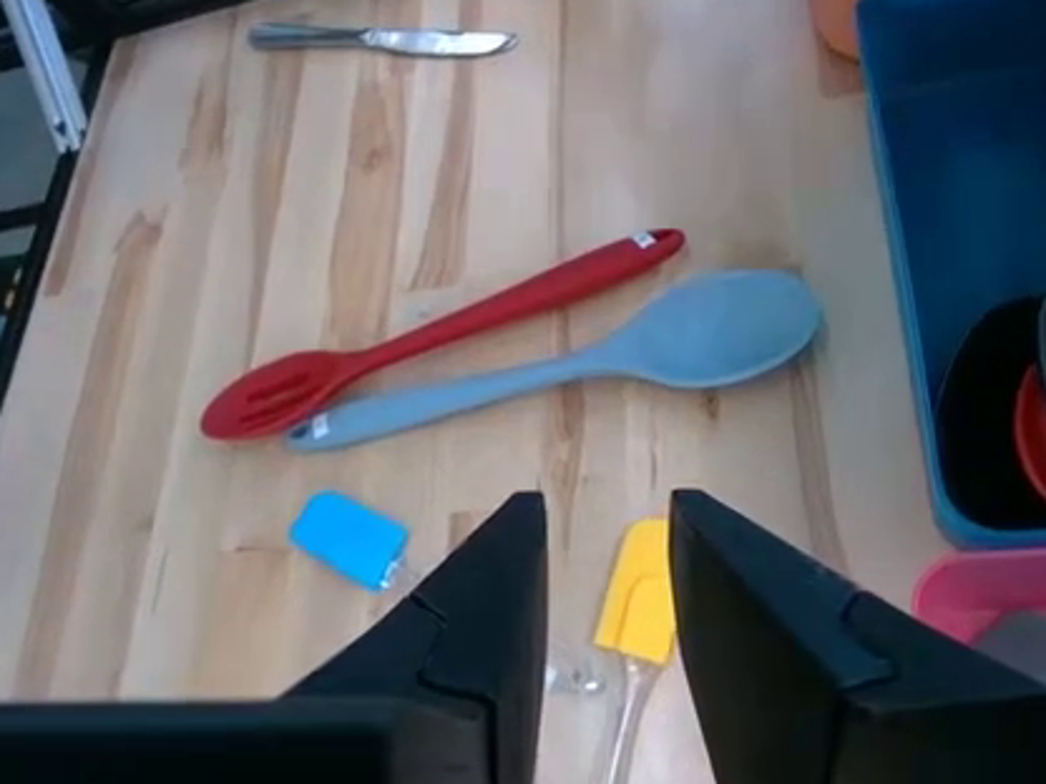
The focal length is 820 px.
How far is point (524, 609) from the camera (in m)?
0.075
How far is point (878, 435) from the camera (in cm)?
35.0
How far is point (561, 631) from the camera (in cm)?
35.7
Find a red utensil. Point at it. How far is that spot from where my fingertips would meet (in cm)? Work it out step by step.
Where the fingertips would meet: pixel (624, 534), depth ≈ 10.9 cm
Red utensil: pixel (282, 390), depth ≈ 43.9 cm
Ahead = object depth - fingertip depth = 43.9 - 10.9 = 33.0 cm
Right of the fingertips ≈ -15.1 cm
Down from the fingertips ≈ -2.0 cm
Straight-line distance = sqrt(ahead^2 + right^2 + down^2) = sqrt(33.0^2 + (-15.1)^2 + (-2.0)^2) = 36.3 cm
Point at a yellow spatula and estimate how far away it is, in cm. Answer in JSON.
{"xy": [634, 634], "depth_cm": 34.1}
